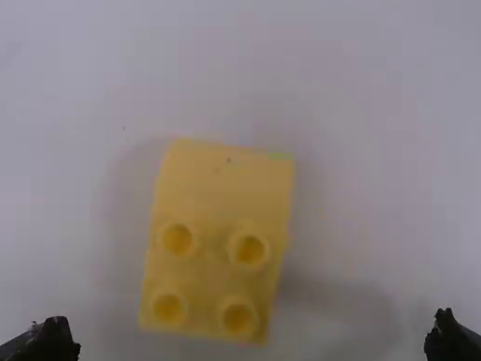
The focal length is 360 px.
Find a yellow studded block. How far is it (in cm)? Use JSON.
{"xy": [218, 237], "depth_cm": 8.9}
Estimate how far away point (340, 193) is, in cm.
10.6
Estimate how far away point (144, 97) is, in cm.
10.4
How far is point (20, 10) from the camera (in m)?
0.103
